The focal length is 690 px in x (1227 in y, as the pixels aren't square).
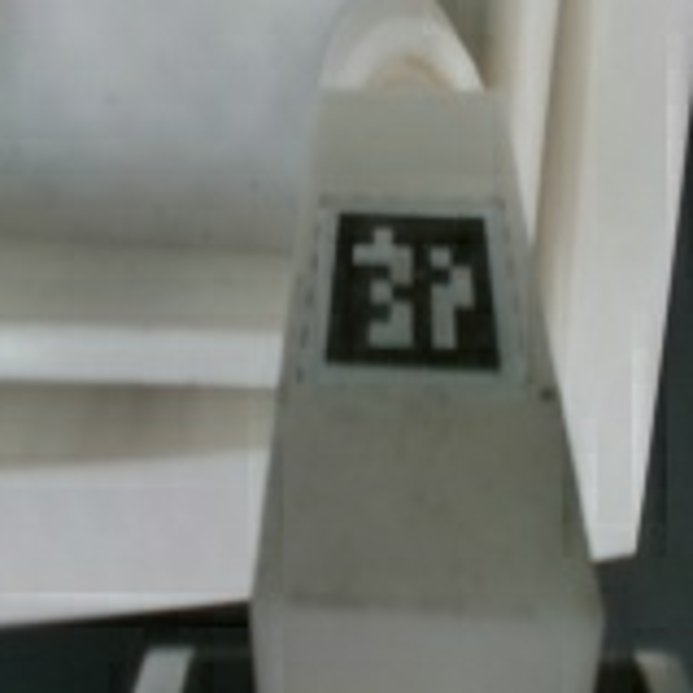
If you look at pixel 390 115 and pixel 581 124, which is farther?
pixel 581 124

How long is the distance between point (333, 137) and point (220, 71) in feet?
0.19

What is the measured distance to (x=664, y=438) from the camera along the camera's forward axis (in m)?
0.18

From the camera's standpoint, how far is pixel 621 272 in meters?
0.13

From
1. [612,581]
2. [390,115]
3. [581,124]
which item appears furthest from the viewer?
[612,581]

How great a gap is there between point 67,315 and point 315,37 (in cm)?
5.9

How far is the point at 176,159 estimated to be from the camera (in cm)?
14.9

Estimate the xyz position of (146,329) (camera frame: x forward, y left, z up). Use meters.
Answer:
(0.135, 0.039, 0.002)

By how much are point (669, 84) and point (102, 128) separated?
11.3 centimetres

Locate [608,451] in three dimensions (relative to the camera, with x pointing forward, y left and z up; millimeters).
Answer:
(144, -55, -12)

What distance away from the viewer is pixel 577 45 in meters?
0.12

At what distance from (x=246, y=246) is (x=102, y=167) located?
0.103ft

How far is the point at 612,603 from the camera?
0.19m

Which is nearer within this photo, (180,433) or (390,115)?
(390,115)

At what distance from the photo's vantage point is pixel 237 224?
15.3cm

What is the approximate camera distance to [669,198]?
13.2cm

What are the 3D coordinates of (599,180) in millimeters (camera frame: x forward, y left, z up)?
(129, -48, 18)

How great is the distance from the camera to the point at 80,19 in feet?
0.46

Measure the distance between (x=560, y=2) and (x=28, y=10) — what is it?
10.4 cm

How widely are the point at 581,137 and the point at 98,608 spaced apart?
0.358ft

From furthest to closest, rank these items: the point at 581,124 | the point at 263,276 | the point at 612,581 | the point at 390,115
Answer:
the point at 612,581 → the point at 263,276 → the point at 581,124 → the point at 390,115

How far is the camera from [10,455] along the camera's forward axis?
0.447 feet

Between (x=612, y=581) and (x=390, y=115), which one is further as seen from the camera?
(x=612, y=581)
